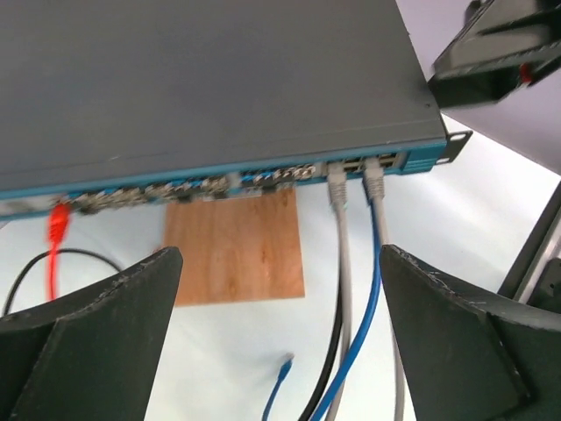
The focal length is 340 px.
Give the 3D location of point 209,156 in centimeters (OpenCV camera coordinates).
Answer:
(-5.6, -4.2, 25.7)

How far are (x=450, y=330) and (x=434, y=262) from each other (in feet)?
1.595

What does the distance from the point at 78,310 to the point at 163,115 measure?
22.7 centimetres

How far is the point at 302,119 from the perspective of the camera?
0.266 m

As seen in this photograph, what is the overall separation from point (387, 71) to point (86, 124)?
0.826 ft

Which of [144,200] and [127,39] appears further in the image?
[127,39]

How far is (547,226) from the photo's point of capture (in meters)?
0.555

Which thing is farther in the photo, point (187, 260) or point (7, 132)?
point (187, 260)

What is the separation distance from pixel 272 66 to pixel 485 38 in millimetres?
160

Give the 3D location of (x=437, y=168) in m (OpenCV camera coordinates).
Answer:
(0.273, -0.078, 0.602)

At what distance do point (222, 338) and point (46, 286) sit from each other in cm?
29.7

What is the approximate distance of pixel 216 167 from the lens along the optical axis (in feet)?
0.832

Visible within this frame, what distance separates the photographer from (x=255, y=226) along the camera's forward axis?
0.558 metres

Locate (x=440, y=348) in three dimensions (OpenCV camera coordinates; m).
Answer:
(0.043, 0.037, 0.094)

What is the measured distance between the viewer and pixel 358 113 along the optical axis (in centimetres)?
26.6

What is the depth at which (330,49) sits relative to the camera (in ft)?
0.974

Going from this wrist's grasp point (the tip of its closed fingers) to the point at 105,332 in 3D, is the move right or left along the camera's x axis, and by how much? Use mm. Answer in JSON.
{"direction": "left", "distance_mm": 44}

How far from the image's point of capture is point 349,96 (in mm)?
273

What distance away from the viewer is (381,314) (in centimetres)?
50.1

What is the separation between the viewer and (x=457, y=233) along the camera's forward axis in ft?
1.808

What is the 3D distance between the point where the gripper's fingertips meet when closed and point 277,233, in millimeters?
403

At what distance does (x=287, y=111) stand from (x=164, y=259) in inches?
7.03

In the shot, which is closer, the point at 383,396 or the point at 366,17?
the point at 366,17

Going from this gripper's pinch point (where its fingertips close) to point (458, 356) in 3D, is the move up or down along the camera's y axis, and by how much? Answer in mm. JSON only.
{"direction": "down", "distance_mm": 18}

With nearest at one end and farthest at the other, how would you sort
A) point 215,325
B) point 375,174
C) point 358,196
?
point 375,174, point 215,325, point 358,196

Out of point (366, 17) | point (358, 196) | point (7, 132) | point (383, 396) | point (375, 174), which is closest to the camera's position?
point (375, 174)

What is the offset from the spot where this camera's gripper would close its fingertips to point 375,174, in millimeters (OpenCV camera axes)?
(71, -46, 109)
